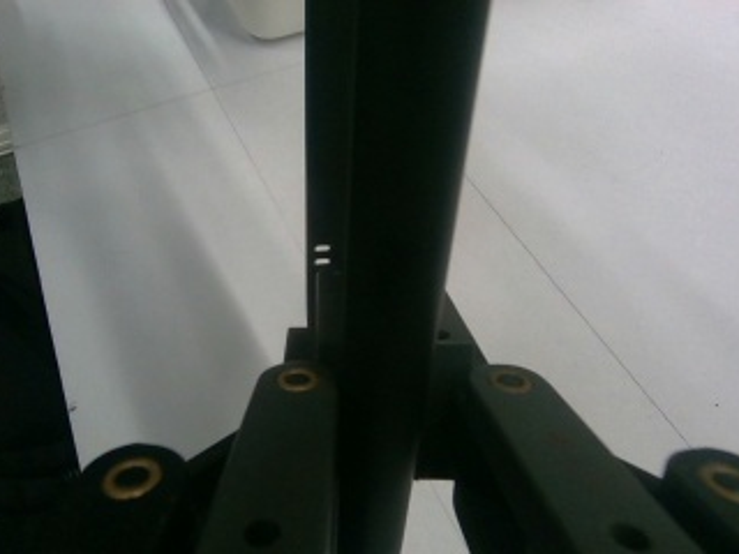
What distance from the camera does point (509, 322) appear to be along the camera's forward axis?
0.214m

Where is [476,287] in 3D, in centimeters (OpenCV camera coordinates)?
(4.6, 0.4, 22.1)

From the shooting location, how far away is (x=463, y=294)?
0.219 meters

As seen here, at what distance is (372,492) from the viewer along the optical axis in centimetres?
8.0

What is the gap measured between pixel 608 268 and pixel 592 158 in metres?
0.069

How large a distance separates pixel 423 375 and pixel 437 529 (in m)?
0.123

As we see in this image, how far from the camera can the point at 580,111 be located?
0.287m

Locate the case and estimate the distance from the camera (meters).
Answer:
(393, 208), 0.059 meters

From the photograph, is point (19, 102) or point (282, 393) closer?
point (282, 393)

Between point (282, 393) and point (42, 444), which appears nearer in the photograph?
point (282, 393)

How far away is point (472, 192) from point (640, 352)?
0.100m

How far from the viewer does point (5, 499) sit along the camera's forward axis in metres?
0.172

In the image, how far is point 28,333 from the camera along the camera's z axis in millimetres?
241

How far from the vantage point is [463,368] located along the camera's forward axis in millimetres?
83

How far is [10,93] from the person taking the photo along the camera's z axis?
26.2 centimetres

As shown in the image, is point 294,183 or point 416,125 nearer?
point 416,125

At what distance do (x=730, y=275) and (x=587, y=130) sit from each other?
100mm

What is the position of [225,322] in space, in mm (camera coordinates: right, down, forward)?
(-60, 19, 203)
